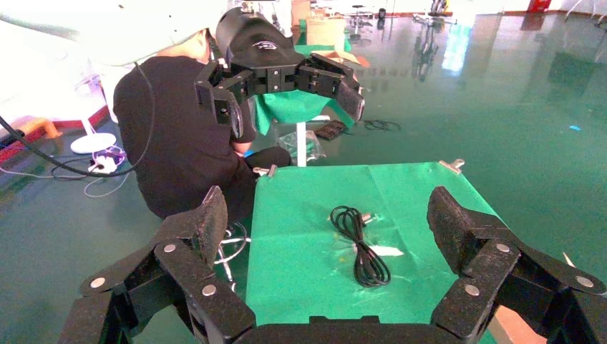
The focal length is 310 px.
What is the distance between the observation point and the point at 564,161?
1.923 m

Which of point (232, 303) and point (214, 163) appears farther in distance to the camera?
point (214, 163)

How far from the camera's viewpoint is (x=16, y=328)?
1.159 metres

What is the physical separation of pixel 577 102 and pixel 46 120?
4.148 meters

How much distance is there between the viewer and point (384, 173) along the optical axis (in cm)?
89.8

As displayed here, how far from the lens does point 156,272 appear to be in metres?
0.096

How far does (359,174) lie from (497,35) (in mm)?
4464

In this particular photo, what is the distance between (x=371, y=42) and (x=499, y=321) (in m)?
4.009

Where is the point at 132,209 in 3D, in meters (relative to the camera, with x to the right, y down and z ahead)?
(-0.959, 0.190, 1.723)

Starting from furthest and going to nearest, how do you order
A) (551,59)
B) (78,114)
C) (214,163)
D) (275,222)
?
(551,59) → (78,114) → (214,163) → (275,222)

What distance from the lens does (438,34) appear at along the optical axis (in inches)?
164.96

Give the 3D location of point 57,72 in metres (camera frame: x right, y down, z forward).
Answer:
(-1.600, -0.662, 1.994)

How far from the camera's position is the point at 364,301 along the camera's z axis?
22.00 inches

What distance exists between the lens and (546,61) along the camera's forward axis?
3.373 m

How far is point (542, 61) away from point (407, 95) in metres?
1.873

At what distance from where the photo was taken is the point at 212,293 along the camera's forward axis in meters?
0.080

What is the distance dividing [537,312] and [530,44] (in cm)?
491.0

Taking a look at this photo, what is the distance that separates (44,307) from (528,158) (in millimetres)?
2638

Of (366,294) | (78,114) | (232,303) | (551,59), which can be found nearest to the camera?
(232,303)

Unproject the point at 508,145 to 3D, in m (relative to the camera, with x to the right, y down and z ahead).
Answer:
(1.366, -0.199, 2.085)

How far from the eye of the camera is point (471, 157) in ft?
6.475

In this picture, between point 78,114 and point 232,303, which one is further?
point 78,114

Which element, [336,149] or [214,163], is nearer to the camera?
[214,163]
